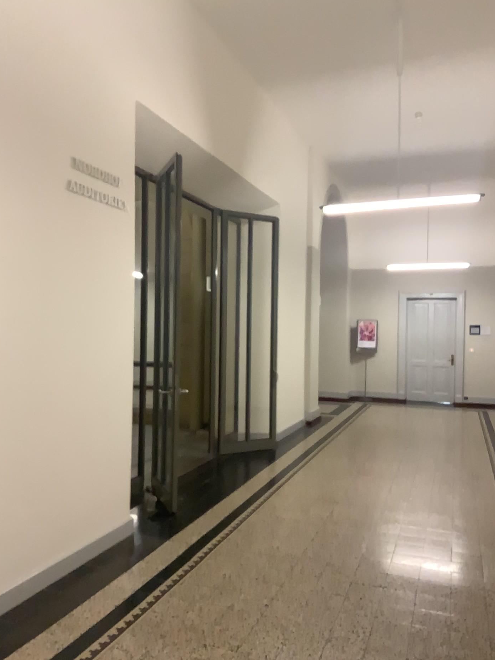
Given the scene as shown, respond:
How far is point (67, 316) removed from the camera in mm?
3701

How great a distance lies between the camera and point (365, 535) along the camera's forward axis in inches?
174

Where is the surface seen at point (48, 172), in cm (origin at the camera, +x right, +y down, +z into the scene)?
(-122, -96, 349)

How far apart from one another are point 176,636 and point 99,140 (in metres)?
3.16

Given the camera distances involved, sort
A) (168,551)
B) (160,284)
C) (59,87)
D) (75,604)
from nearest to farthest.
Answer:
1. (75,604)
2. (59,87)
3. (168,551)
4. (160,284)

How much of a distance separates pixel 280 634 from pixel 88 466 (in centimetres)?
173

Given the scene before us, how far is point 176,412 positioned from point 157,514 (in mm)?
838

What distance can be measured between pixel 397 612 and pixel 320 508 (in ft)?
5.41

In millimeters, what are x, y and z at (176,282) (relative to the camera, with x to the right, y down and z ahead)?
(-599, -403, 4818)

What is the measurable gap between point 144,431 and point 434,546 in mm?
2389

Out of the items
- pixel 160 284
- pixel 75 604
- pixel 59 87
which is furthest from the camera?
pixel 160 284

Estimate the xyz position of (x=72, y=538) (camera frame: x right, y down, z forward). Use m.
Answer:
(-1.16, 1.38, 3.81)

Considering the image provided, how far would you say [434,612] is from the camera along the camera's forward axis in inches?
130

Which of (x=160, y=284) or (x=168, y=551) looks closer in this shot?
(x=168, y=551)

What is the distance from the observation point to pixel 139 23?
4488 millimetres

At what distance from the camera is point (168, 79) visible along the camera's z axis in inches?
195

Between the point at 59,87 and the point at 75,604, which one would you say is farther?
the point at 59,87

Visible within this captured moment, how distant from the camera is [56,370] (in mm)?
3607

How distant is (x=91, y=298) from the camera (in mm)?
3962

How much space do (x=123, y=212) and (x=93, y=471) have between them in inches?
75.6

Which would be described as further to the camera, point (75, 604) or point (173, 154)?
point (173, 154)

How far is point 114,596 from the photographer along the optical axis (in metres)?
3.40

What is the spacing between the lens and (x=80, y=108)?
149 inches
